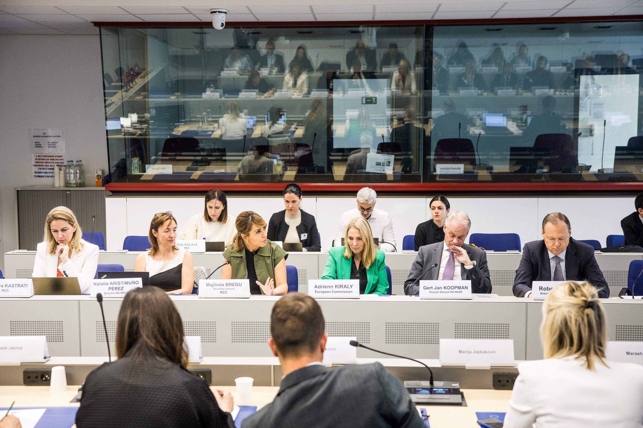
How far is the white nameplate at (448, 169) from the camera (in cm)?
669.9
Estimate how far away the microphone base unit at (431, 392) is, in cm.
229.3
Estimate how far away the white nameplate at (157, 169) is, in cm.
684.8
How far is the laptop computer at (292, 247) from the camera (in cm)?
474.2
